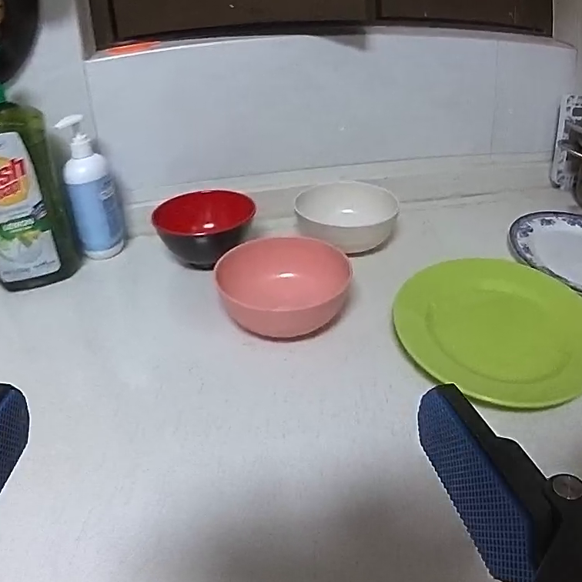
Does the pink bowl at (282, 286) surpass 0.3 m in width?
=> no
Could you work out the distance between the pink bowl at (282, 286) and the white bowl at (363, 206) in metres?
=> 0.193 m
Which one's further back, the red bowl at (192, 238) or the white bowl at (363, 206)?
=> the white bowl
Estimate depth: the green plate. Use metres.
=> 0.391 m
